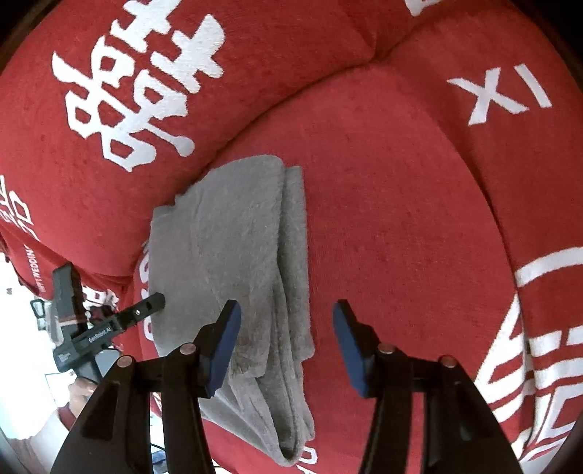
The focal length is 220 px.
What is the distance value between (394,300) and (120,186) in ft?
1.084

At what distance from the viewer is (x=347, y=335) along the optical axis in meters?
0.093

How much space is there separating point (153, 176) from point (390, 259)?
279 millimetres

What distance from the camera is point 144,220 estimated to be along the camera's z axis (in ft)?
1.104

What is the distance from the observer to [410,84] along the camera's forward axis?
0.492 feet

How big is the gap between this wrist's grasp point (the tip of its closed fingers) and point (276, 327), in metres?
0.031

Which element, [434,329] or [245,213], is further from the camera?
[245,213]

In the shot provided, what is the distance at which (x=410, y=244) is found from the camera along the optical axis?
0.451 feet

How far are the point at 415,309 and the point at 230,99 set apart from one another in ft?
0.789

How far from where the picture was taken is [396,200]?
0.482 feet

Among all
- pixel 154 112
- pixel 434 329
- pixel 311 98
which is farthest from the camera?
pixel 311 98

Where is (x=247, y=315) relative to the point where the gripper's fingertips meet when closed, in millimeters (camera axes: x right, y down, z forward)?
(-26, 9, 19)

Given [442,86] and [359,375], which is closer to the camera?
[359,375]

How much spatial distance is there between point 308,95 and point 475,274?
0.230 metres

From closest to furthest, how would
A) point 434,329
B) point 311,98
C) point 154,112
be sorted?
point 434,329 < point 154,112 < point 311,98

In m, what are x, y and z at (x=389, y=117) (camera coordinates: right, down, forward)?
(0.091, -0.113, 0.157)

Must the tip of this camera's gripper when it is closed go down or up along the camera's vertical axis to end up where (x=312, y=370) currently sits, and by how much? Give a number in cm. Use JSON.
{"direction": "down", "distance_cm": 6.2}

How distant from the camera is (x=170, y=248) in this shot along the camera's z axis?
0.253 metres

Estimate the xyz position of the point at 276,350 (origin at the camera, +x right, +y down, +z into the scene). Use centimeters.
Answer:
(-0.6, 7.4, 15.1)

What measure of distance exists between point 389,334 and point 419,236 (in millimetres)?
71

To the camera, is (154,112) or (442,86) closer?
(442,86)

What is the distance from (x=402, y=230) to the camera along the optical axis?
14.2 centimetres

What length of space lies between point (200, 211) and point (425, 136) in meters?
0.212

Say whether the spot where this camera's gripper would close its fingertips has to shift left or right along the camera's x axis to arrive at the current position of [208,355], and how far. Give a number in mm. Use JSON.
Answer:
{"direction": "left", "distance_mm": 30}

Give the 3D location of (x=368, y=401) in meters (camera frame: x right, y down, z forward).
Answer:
(0.062, 0.115, 0.132)

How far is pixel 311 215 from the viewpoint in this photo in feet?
0.600

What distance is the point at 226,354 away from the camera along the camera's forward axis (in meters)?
0.091
